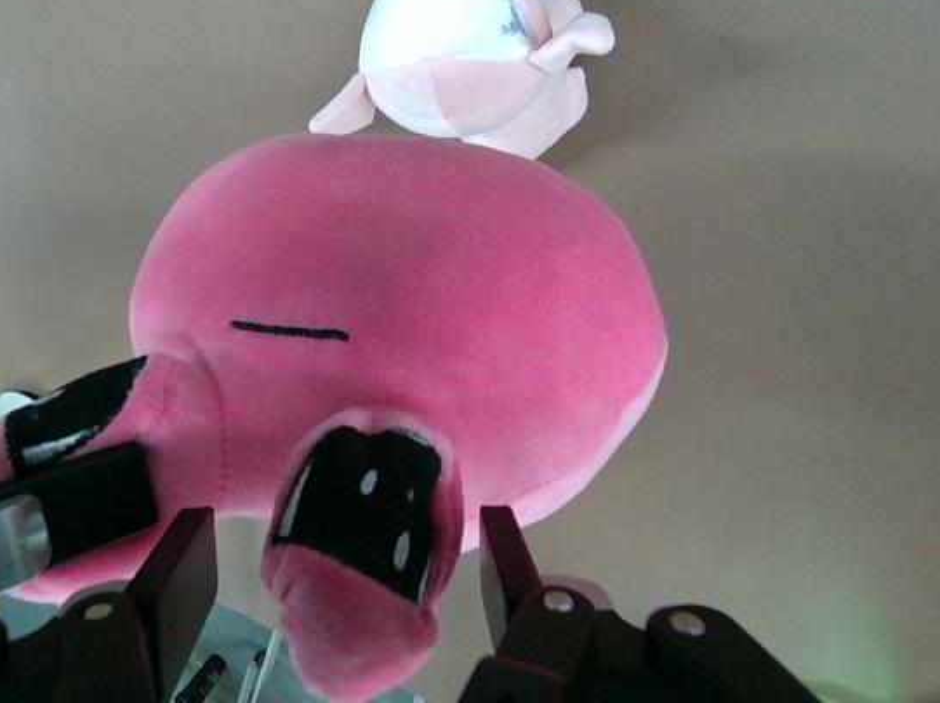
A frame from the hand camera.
fingertip-to-small pale pink-and-white puppy plush at x=468, y=47 lateral offset = Right: 5.1 cm
approach-axis distance from the fingertips to the pink toy at x=395, y=334 = 1.7 cm
end effector lateral offset to the pink toy at x=395, y=334 = Right: 1.2 cm
remaining end effector advance to the small pale pink-and-white puppy plush at x=468, y=47 = 18.3 cm
